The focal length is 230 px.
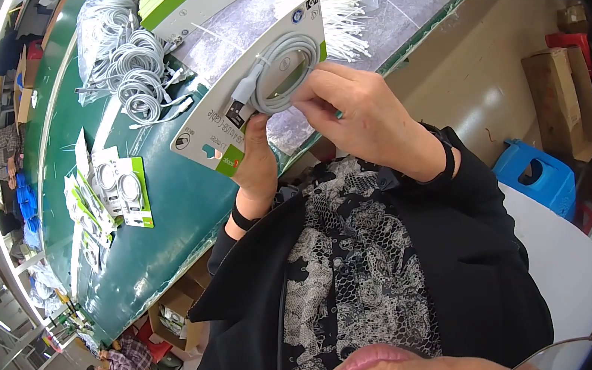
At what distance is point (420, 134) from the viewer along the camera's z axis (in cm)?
19.1

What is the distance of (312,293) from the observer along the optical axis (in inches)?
7.88

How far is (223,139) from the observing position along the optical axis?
7.57 inches

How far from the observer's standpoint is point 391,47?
0.304m

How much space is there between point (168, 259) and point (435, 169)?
595 millimetres

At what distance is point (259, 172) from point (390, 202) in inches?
6.07

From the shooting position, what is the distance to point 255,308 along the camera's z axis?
0.197 metres

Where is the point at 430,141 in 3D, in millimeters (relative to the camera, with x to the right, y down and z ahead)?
(133, -42, 196)

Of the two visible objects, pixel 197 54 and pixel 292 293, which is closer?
pixel 292 293

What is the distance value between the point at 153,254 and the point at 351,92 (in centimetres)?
60.9

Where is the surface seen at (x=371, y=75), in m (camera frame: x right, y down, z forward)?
(0.062, -0.088, 0.163)

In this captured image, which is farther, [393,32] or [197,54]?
[197,54]

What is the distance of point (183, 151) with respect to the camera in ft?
0.508

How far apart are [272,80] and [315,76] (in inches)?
2.00

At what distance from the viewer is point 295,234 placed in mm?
294

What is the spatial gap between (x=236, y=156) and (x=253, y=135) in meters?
0.030

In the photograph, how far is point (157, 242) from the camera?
496 millimetres

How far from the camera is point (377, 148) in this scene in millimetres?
181

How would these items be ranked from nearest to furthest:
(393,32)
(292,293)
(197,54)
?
1. (292,293)
2. (393,32)
3. (197,54)

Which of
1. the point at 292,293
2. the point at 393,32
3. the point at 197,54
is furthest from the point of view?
the point at 197,54

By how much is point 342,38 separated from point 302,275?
34.5 centimetres

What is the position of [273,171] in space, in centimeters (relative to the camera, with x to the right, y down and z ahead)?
(-2.5, -1.5, 25.6)
